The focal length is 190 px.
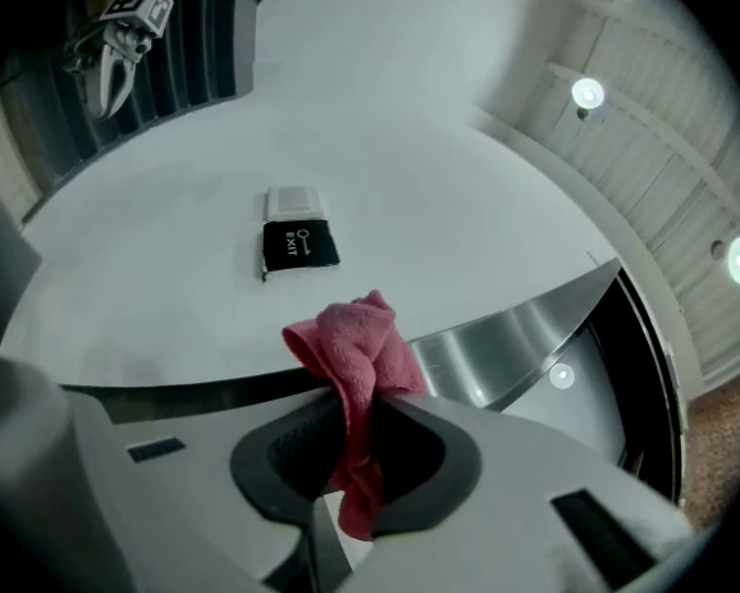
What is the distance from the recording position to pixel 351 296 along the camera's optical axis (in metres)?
0.206

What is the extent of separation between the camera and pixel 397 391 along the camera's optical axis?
9.8cm

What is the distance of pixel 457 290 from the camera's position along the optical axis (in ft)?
0.806

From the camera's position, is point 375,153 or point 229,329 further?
point 375,153

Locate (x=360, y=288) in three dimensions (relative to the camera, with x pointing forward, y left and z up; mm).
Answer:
(213, 11, 9)

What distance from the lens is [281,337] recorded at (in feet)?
0.546

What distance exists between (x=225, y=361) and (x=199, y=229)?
0.663ft

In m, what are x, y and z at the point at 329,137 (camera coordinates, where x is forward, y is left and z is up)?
(0.464, 0.116, 0.478)

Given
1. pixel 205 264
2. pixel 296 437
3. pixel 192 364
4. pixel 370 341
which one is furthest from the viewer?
pixel 205 264

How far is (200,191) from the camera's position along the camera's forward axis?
0.246 meters

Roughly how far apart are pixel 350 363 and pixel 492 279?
0.278 metres

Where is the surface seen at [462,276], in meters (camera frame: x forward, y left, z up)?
(0.263, -0.135, 0.029)

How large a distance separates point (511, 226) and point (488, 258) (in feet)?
0.675

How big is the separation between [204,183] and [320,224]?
0.279 metres

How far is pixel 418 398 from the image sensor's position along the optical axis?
8.9 centimetres

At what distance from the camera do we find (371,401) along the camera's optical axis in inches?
3.71

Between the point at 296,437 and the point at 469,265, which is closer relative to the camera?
the point at 296,437

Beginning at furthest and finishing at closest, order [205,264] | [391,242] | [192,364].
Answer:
[391,242], [205,264], [192,364]

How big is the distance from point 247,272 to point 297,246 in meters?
0.066

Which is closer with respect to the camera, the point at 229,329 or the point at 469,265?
the point at 229,329

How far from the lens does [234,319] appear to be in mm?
163

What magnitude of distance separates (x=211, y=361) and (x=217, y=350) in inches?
0.46

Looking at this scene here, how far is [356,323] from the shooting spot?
101 mm
